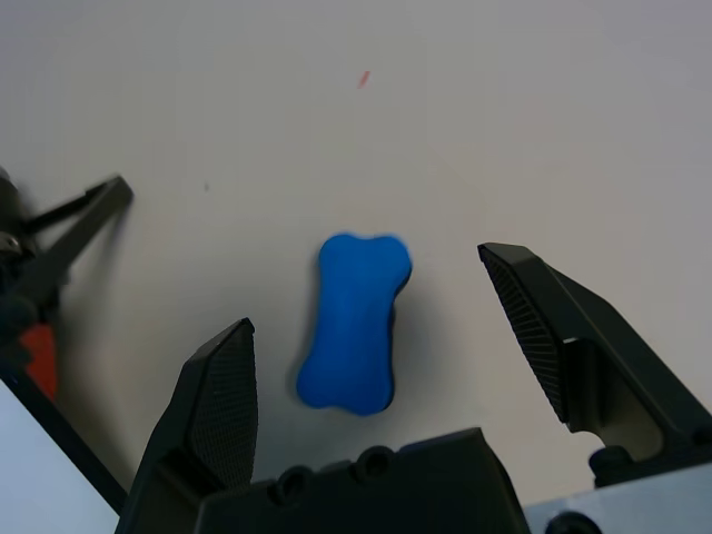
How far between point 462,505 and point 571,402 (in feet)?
0.138

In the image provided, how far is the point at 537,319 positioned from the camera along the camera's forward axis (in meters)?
0.089

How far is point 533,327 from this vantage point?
3.67 inches

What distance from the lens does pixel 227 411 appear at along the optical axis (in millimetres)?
100

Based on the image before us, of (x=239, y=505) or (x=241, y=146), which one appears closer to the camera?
(x=239, y=505)

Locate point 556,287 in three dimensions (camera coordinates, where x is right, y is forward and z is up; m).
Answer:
(0.044, 0.093, -0.004)

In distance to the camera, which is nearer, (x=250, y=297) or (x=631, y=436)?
(x=631, y=436)

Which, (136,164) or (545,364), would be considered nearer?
(545,364)

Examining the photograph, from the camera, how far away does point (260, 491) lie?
6.4cm

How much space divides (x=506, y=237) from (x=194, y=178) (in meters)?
0.145

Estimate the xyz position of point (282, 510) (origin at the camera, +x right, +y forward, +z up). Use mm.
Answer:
(-10, 61, -34)

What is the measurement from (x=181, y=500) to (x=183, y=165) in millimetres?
159

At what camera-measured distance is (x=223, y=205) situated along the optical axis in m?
0.200

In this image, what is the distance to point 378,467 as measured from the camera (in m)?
0.067

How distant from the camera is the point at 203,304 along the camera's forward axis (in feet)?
0.643

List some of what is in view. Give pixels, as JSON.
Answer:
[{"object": "blue bone-shaped eraser", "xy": [354, 323]}]

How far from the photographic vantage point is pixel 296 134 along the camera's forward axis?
0.664ft
